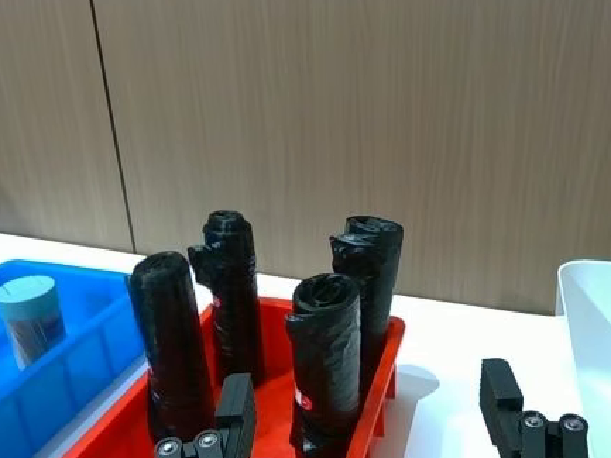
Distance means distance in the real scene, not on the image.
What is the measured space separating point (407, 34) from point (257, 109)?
0.626 ft

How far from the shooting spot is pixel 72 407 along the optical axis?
0.486 metres

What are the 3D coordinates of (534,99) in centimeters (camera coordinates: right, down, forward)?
(22.1, -12.6, 51.5)

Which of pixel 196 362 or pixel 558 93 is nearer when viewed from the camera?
pixel 196 362

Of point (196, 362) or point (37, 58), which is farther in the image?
point (37, 58)

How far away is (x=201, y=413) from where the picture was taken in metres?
0.411

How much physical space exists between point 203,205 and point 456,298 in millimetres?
332

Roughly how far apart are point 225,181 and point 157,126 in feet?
0.354

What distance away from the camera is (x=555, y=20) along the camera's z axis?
48.1cm

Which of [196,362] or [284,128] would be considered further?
[284,128]

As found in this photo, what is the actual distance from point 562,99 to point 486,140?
8.2 centimetres

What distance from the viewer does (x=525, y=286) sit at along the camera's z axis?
23.31 inches

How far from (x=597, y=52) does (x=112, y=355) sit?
0.522 m

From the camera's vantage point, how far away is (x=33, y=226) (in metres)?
0.845

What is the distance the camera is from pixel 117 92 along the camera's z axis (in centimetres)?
70.0

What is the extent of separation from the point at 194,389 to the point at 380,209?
0.306 m

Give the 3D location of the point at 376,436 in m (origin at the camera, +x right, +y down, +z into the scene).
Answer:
(0.057, 0.166, 0.445)

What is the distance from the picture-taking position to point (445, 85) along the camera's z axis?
54.3 centimetres

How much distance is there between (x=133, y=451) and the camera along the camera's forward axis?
406 mm

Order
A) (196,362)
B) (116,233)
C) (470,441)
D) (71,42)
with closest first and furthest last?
(196,362) → (470,441) → (71,42) → (116,233)

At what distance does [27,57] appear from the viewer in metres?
0.728

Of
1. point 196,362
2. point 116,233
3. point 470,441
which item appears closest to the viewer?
point 196,362

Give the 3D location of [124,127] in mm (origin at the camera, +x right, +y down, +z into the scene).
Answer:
(-226, -129, 716)
